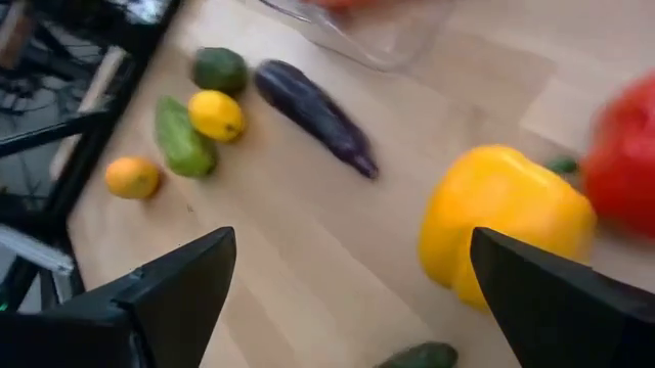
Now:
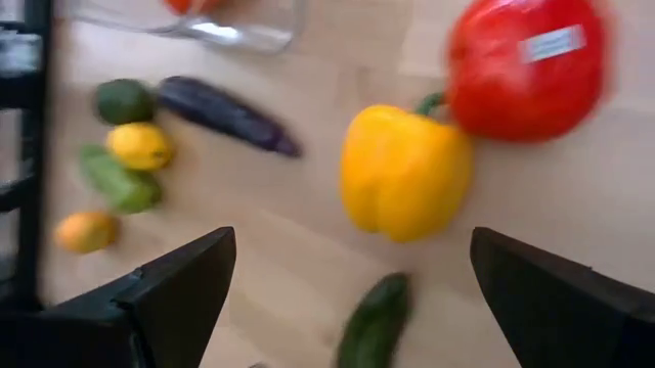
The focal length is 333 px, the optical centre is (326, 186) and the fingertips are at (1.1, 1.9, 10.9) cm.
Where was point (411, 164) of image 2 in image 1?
[529, 222]
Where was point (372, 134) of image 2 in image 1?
[488, 175]
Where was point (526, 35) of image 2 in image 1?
out of view
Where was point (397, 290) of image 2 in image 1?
[444, 365]
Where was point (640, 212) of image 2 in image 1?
out of view
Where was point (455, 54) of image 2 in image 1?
[626, 116]
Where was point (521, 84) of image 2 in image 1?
out of view
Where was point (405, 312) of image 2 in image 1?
out of view
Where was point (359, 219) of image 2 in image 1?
[432, 265]
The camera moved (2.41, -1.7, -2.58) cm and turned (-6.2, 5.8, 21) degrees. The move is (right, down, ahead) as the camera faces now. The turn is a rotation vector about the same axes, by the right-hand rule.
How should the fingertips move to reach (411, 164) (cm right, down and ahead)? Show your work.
In image 1: (529, 222)
Lens distortion: small
Without the rotation = (529, 222) rotated by (6.2, -5.8, -21) degrees = (480, 120)
Shift in x = 480 - 411 = 69 px
Pixels from centre = 480 - 326 = 154 px
Depth = (focal length * move right - pixels from centre * move ahead) / shift = (333 * 2.41 - 154 * (-2.58)) / 69 = (802.53 - (-397.32)) / 69 = 1199.85 / 69 = 17.4 cm
Right of the camera = (x - centre x) * depth / focal length = (411 - 326) * 17.4 / 333 = 4.4 cm
Down from the camera = (y - centre y) * depth / focal length = (164 - 186) * 17.4 / 333 = -1.1 cm
Offset = (right, down, depth) - fingertips = (4.4, -1.1, 17.4) - (1.1, 1.9, 10.9) = (3.3, -3.0, 6.5) cm
Would the fingertips close on that exact spot? no
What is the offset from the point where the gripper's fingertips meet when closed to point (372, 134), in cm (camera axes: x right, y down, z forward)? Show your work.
In image 1: (488, 175)
Lens distortion: small
Without the rotation = (488, 175) rotated by (6.2, -5.8, -21) degrees = (431, 90)
Shift in x = 431 - 372 = 59 px
Pixels from centre = 431 - 326 = 105 px
Depth = (focal length * move right - pixels from centre * move ahead) / shift = (333 * 2.41 - 105 * (-2.58)) / 59 = (802.53 - (-270.9)) / 59 = 1073.43 / 59 = 18.2 cm
Right of the camera = (x - centre x) * depth / focal length = (372 - 326) * 18.2 / 333 = 2.5 cm
Down from the camera = (y - centre y) * depth / focal length = (134 - 186) * 18.2 / 333 = -2.8 cm
Offset = (right, down, depth) - fingertips = (2.5, -2.8, 18.2) - (1.1, 1.9, 10.9) = (1.4, -4.7, 7.3) cm
Would the fingertips close on that exact spot? no
